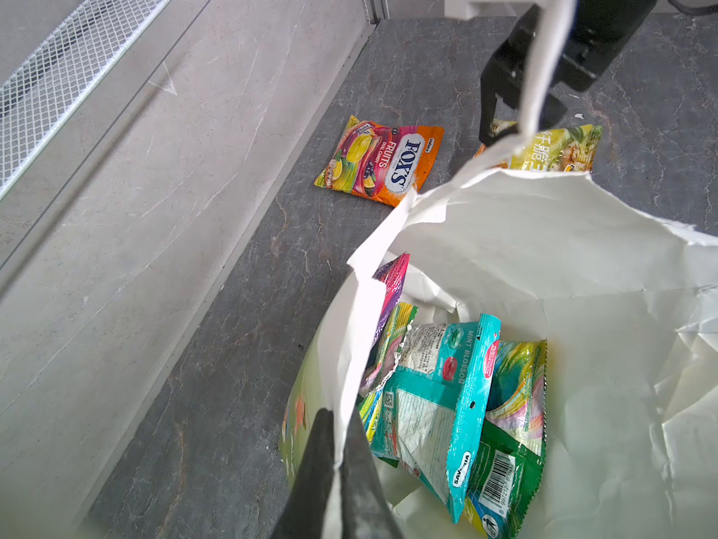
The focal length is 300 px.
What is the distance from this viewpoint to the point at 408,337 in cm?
26.1

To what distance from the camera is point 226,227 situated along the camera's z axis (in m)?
0.47

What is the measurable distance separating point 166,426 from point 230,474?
123 millimetres

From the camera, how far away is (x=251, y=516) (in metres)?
0.34

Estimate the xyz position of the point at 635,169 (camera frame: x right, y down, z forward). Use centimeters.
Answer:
(31.5, -10.8, 36.5)

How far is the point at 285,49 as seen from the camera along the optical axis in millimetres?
469

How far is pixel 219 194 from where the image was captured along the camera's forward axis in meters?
0.45

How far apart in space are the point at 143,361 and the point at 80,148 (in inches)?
10.99

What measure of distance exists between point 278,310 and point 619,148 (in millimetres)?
468

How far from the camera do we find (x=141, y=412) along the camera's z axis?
426 millimetres

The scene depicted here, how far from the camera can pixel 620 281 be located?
0.19 meters

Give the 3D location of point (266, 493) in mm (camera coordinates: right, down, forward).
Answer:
(-107, 238, 347)

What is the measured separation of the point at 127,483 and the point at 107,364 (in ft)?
0.50

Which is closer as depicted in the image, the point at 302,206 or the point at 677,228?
the point at 677,228

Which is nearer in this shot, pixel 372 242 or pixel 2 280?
pixel 372 242

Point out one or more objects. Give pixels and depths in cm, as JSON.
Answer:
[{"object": "paper bag", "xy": [561, 262], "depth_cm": 19.8}, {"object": "teal packet", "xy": [435, 410], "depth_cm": 22.6}]

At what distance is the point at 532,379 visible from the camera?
22.8 centimetres

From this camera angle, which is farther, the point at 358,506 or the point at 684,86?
the point at 684,86
